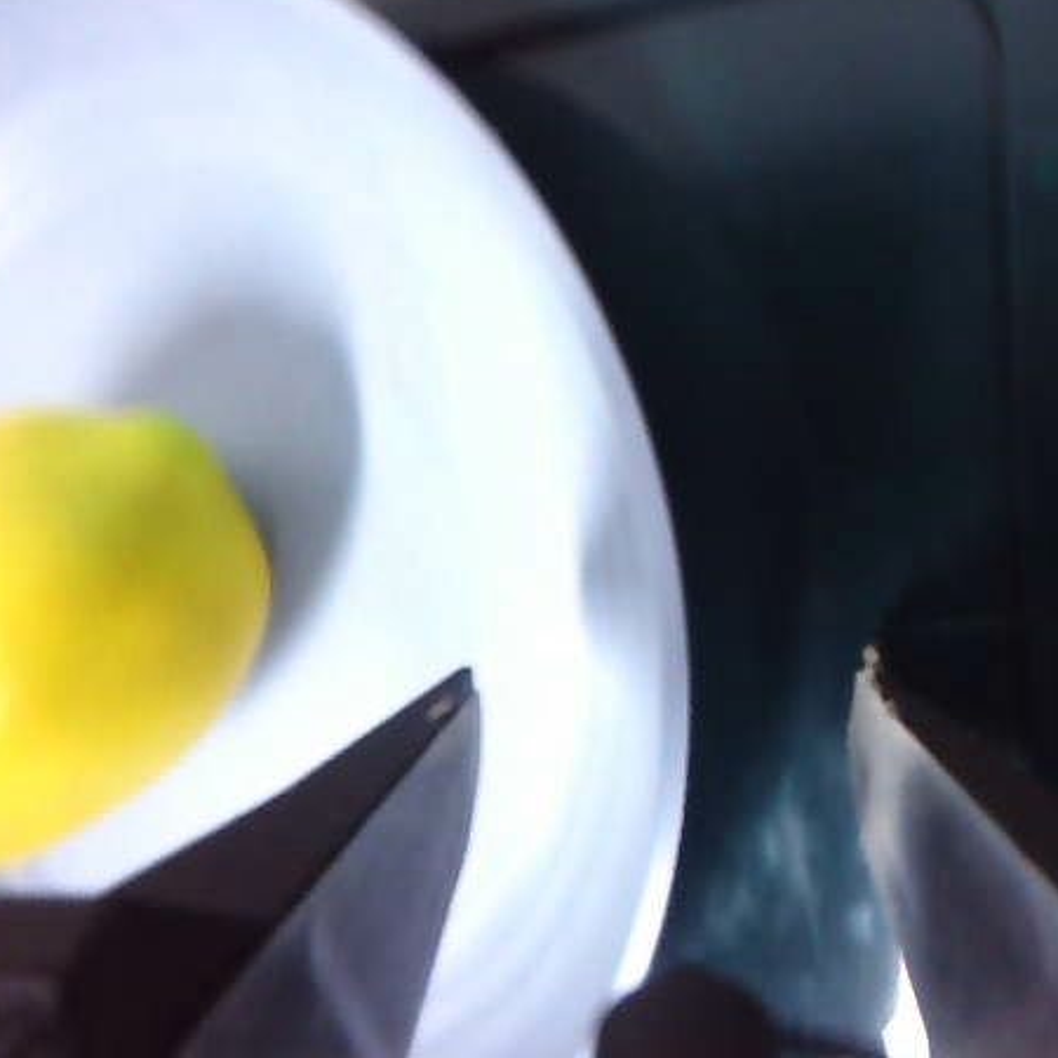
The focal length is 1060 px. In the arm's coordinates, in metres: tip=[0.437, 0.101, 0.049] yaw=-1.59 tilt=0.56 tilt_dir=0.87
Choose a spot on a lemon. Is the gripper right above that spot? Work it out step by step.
Lemon: pixel (88, 588)
Going straight down, the gripper lands at: (676, 745)
Gap right in the image: about -0.067 m
Gap up in the image: about 0.017 m
Image right, in the arm's axes = (cos(yaw), sin(yaw)) = (cos(-1.59), sin(-1.59)) = (-0.019, -1.000)
Image up, in the arm's axes = (-sin(yaw), cos(yaw)) = (1.000, -0.019)
Move = gap right * image right + gap up * image up = -0.067 * (-0.019, -1.000) + 0.017 * (1.000, -0.019) = (0.018, 0.067) m
Target = tip + move = (0.437, 0.101) + (0.018, 0.067) = (0.455, 0.168) m
Length of the move = sqrt(0.018^2 + 0.067^2) = 0.069 m
Lined up (within 0.02 m)? 0.069 >= 0.02, so no
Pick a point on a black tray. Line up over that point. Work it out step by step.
Black tray: pixel (824, 153)
Going straight down, the gripper lands at: (676, 745)
Gap right in the image: about 0.013 m
Gap up in the image: about 0.070 m
Image right, in the arm's axes = (cos(yaw), sin(yaw)) = (cos(-1.59), sin(-1.59)) = (-0.019, -1.000)
Image up, in the arm's axes = (-sin(yaw), cos(yaw)) = (1.000, -0.019)
Move = gap right * image right + gap up * image up = 0.013 * (-0.019, -1.000) + 0.070 * (1.000, -0.019) = (0.070, -0.014) m
Target = tip + move = (0.437, 0.101) + (0.070, -0.014) = (0.507, 0.087) m
Length of the move = sqrt(0.070^2 + (-0.014)^2) = 0.071 m
Lined up to begin with (within 0.02 m)? 0.071 >= 0.02, so no
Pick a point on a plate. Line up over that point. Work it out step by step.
Plate: pixel (196, 193)
Going straight down, the gripper lands at: (676, 745)
Gap right in the image: about -0.083 m
Gap up in the image: about 0.072 m
Image right, in the arm's axes = (cos(yaw), sin(yaw)) = (cos(-1.59), sin(-1.59)) = (-0.019, -1.000)
Image up, in the arm's axes = (-sin(yaw), cos(yaw)) = (1.000, -0.019)
Move = gap right * image right + gap up * image up = -0.083 * (-0.019, -1.000) + 0.072 * (1.000, -0.019) = (0.074, 0.082) m
Target = tip + move = (0.437, 0.101) + (0.074, 0.082) = (0.511, 0.183) m
Length of the move = sqrt(0.074^2 + 0.082^2) = 0.110 m
Lined up to begin with (within 0.02 m)? 0.110 >= 0.02, so no
